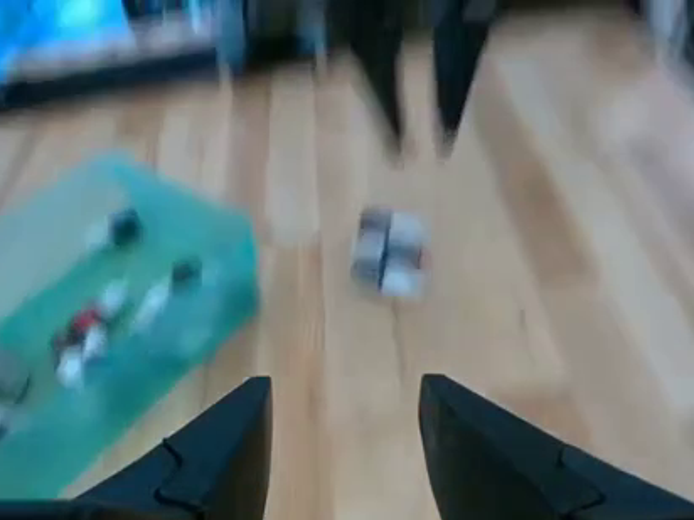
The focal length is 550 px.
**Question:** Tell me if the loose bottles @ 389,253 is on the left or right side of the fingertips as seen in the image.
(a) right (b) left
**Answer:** a

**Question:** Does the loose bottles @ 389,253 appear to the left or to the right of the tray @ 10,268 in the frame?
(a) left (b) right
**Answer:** b

